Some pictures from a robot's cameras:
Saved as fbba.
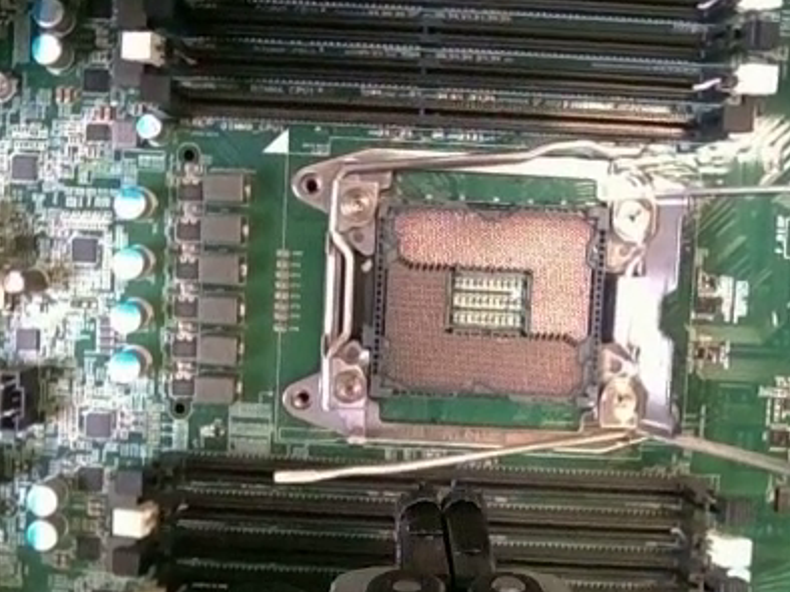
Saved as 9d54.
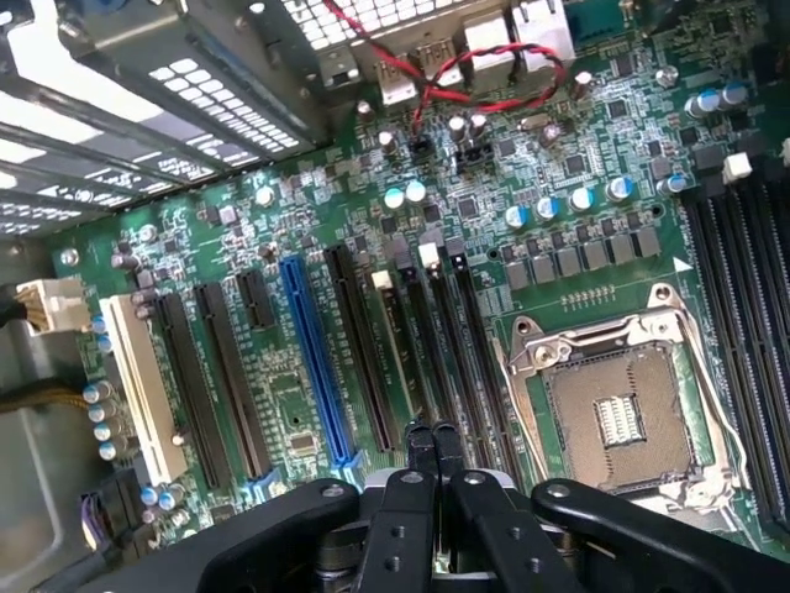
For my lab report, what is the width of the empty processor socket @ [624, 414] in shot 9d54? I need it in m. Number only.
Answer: 0.048
